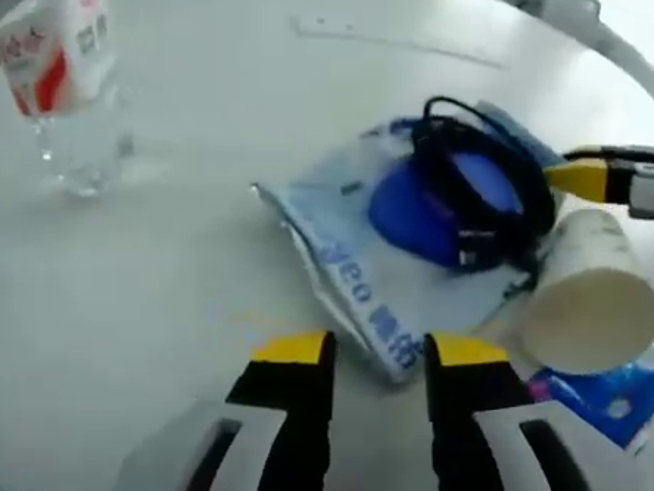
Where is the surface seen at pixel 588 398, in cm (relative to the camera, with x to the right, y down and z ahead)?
(13.2, 9.0, 10.8)

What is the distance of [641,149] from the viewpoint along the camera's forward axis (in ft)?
0.468

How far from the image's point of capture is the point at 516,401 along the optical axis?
63 mm

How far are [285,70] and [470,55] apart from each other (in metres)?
0.257

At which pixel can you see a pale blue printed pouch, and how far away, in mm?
(361, 269), 135 mm

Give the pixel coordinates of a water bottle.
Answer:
(55, 47)

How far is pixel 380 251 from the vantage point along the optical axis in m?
0.150

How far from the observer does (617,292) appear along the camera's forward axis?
0.282ft

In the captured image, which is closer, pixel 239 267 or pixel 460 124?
pixel 239 267

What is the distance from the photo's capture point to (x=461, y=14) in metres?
0.432

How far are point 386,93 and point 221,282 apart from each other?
7.53 inches

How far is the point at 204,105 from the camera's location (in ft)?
0.617

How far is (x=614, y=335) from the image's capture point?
0.093 metres

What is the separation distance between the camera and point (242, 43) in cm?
23.7

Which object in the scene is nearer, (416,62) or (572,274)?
(572,274)

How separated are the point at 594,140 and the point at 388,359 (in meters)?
0.399

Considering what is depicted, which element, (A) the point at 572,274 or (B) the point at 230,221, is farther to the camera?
(B) the point at 230,221

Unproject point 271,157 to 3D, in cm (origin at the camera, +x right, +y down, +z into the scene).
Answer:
(-3.3, -5.0, 17.5)

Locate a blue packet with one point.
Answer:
[622, 394]

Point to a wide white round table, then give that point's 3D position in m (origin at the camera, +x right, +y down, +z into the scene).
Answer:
(158,283), at (-0.078, 0.020, 0.129)

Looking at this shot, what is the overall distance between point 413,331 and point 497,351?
0.151 ft

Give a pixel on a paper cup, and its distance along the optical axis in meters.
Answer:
(592,298), 0.096 meters
